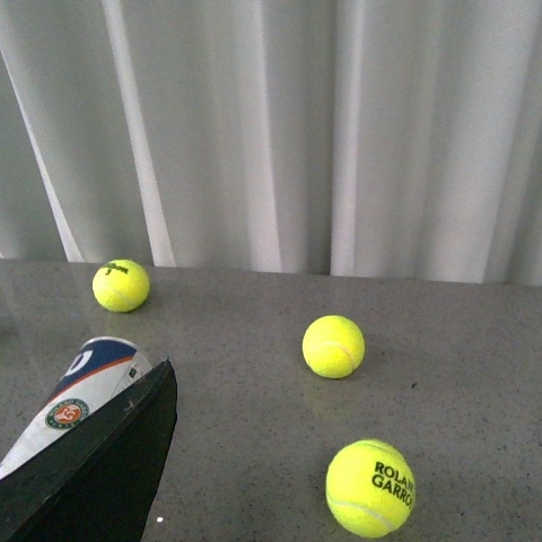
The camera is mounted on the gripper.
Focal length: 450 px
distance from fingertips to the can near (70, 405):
12.8 inches
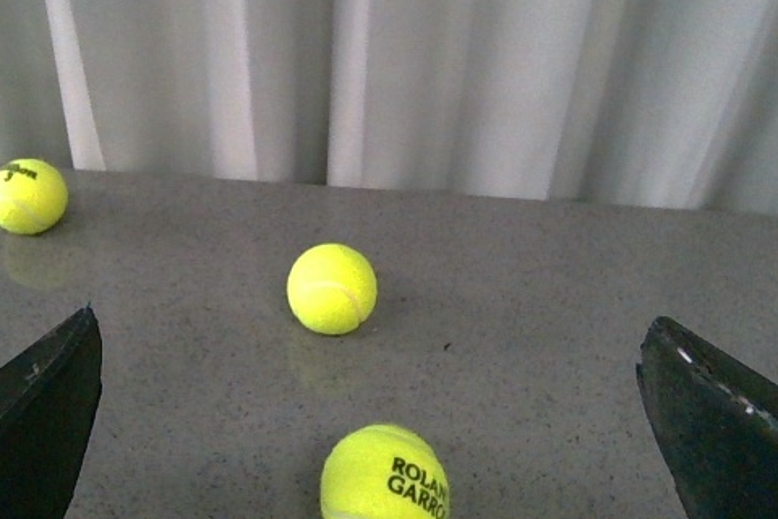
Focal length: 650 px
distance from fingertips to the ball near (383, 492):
9.9 inches
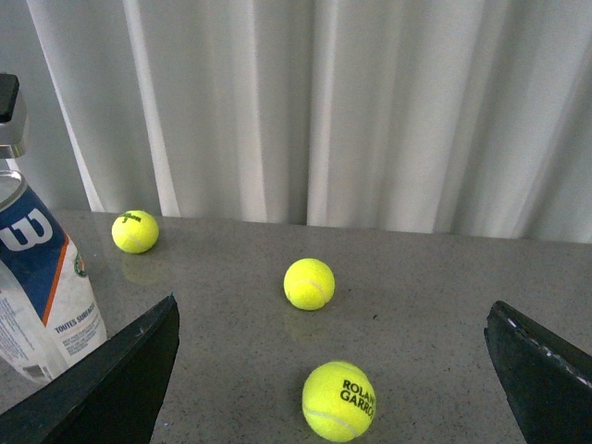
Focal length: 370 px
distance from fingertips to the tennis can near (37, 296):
10.1 inches
